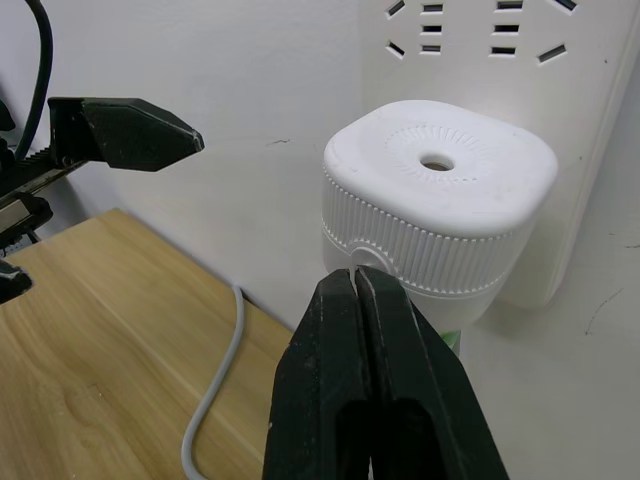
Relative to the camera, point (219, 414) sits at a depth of 32.8 cm.
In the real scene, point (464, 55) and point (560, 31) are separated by 2.9 cm, point to point.
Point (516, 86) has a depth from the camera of 12.5 cm.
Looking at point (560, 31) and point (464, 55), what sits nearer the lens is point (560, 31).
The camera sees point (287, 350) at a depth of 7.0 cm.
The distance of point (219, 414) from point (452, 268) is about 29.7 cm.
